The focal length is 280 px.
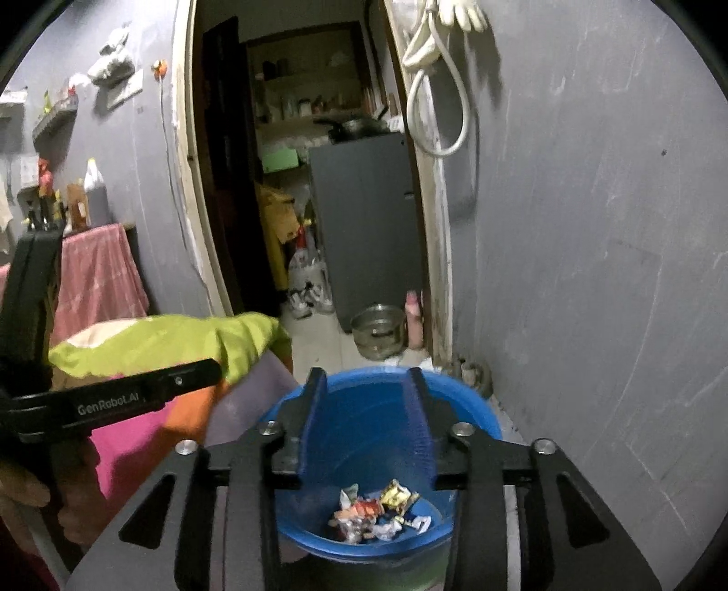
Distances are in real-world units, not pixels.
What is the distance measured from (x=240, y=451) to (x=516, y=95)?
0.683 metres

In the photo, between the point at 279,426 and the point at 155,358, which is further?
the point at 155,358

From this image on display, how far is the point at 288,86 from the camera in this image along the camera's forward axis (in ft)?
5.070

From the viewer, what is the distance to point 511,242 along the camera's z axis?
60.7 centimetres

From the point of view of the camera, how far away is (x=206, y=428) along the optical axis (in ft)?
0.657

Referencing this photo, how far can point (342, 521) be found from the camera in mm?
353

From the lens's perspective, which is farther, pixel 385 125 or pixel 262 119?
pixel 262 119

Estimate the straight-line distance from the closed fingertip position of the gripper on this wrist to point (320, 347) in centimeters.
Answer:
115.4

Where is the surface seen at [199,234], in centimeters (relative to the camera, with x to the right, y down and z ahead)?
(-48.7, -20.7, 72.5)

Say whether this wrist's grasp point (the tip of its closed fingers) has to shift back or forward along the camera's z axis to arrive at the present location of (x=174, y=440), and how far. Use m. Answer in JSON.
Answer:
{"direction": "forward", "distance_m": 0.041}

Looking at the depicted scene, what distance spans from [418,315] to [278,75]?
198.1 centimetres

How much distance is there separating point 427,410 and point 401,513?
418 mm

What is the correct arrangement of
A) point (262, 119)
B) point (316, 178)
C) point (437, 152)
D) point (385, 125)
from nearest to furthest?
point (437, 152) < point (316, 178) < point (385, 125) < point (262, 119)

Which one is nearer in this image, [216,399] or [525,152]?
[216,399]

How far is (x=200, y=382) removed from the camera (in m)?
0.158

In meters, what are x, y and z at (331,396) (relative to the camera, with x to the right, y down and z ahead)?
(-0.041, 0.130, 0.374)

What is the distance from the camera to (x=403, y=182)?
42.71 inches

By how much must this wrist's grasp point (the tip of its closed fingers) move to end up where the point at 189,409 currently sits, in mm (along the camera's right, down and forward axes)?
(-154, 58, 72)

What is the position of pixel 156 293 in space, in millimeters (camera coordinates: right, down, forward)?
(-684, -32, 753)

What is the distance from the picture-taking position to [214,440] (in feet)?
0.672

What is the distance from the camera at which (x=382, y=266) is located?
1196 mm

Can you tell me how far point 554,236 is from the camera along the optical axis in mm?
439

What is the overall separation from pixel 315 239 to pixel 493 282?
1.228 meters

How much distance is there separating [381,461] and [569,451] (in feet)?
1.394

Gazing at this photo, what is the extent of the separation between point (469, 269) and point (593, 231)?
50.8 centimetres

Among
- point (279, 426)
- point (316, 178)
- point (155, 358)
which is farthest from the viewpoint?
point (316, 178)

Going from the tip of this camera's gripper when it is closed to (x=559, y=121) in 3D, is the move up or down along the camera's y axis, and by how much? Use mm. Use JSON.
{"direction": "up", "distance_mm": 357}
